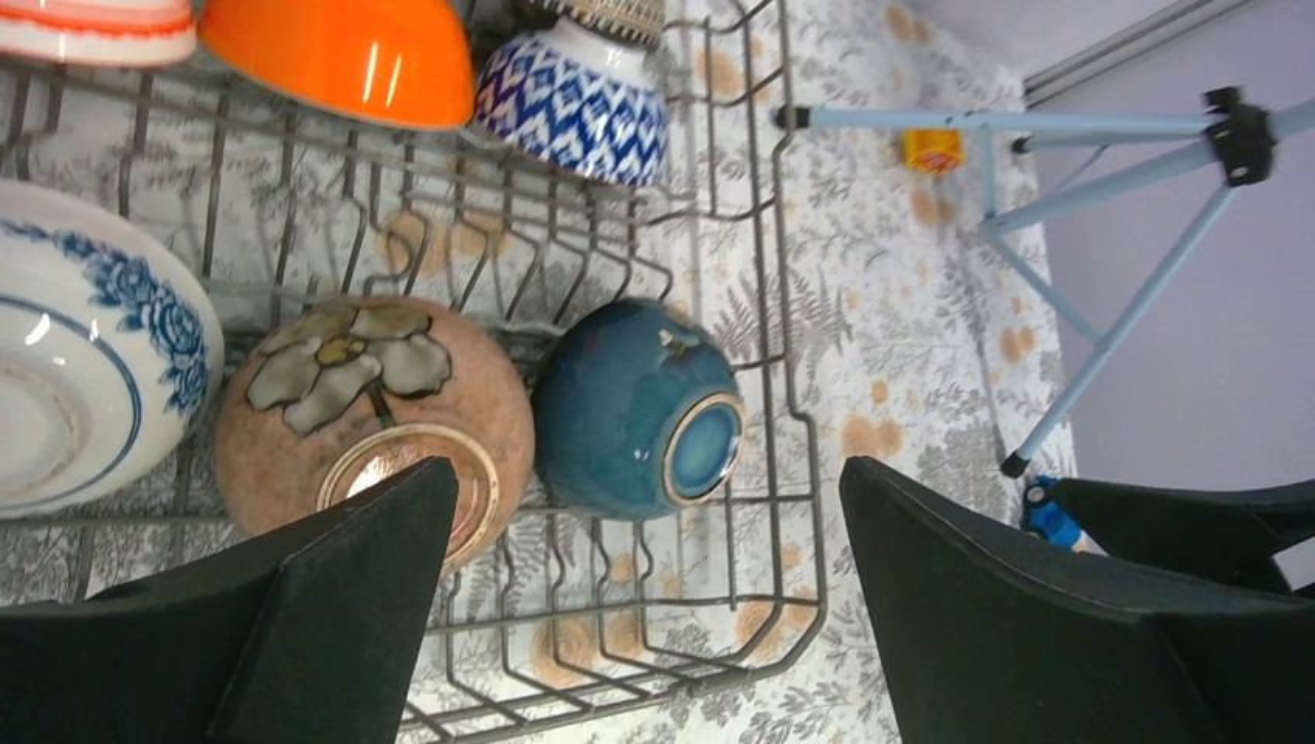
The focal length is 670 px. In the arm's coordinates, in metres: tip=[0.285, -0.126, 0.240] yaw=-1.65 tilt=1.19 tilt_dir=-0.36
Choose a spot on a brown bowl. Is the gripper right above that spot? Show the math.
Brown bowl: at (376, 386)
Spot straight below the gripper: (394, 501)
Offset right in the picture ≈ -0.035 m
Offset up in the picture ≈ 0.035 m
Picture right, in the arm's axes = (cos(yaw), sin(yaw)) = (cos(-1.65), sin(-1.65)) = (-0.079, -0.997)
Picture up, in the arm's axes = (-sin(yaw), cos(yaw)) = (0.997, -0.079)
Move = offset right * picture right + offset up * picture up = -0.035 * (-0.079, -0.997) + 0.035 * (0.997, -0.079) = (0.038, 0.032) m
Target = tip + move = (0.285, -0.126) + (0.038, 0.032) = (0.323, -0.094) m
Distance to move = sqrt(0.038^2 + 0.032^2) = 0.050 m
Lined up (within 0.02 m)? 0.050 >= 0.02, so no
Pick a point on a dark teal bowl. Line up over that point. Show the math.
Dark teal bowl: at (636, 394)
Spot straight below the gripper: (394, 501)
Offset right in the picture ≈ 0.080 m
Offset up in the picture ≈ 0.048 m
Picture right, in the arm's axes = (cos(yaw), sin(yaw)) = (cos(-1.65), sin(-1.65)) = (-0.079, -0.997)
Picture up, in the arm's axes = (-sin(yaw), cos(yaw)) = (0.997, -0.079)
Move = offset right * picture right + offset up * picture up = 0.080 * (-0.079, -0.997) + 0.048 * (0.997, -0.079) = (0.042, -0.084) m
Target = tip + move = (0.285, -0.126) + (0.042, -0.084) = (0.327, -0.210) m
Distance to move = sqrt(0.042^2 + (-0.084)^2) = 0.094 m
Lined up before the move (within 0.02 m)? 0.094 >= 0.02, so no
